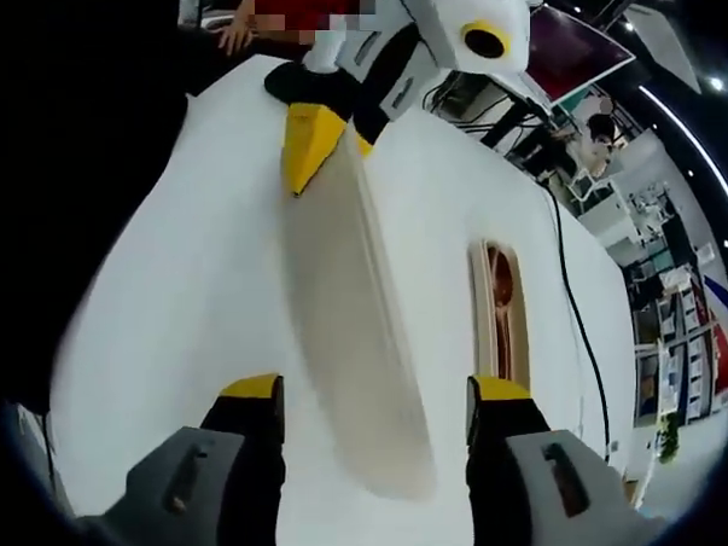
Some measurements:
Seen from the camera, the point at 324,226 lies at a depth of 12.6 cm.
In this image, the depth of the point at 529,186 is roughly 37.4 cm.
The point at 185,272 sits 14.0 cm from the camera.
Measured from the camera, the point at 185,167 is 16.4 cm away.
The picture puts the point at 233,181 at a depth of 17.6 cm.
